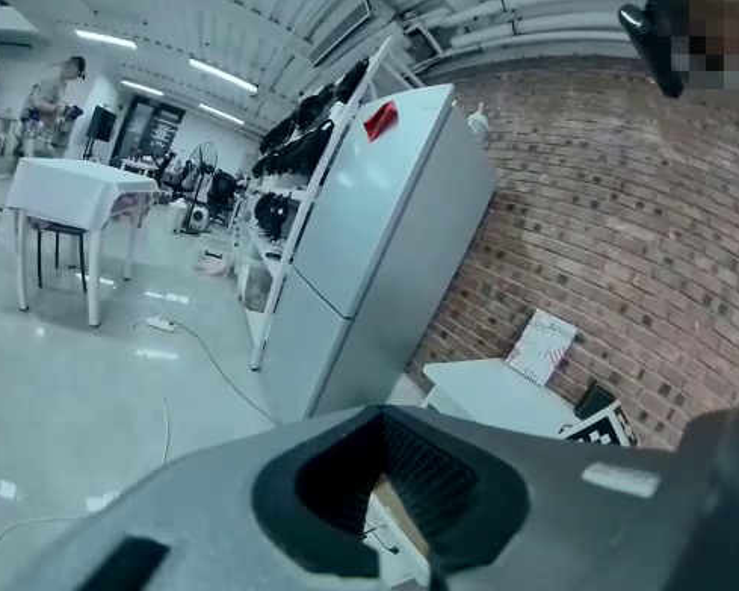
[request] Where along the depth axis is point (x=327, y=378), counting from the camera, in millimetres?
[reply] It's about 824 mm away.
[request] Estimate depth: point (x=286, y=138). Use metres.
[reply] It's about 1.822 m away.
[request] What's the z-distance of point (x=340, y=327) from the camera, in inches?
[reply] The camera is 29.4 in from point (x=340, y=327).
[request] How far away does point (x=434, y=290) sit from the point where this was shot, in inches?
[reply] I'd estimate 39.4 in.
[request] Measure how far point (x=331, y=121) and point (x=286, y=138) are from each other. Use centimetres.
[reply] Straight line: 121.8 cm.
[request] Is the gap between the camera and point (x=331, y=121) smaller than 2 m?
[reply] yes
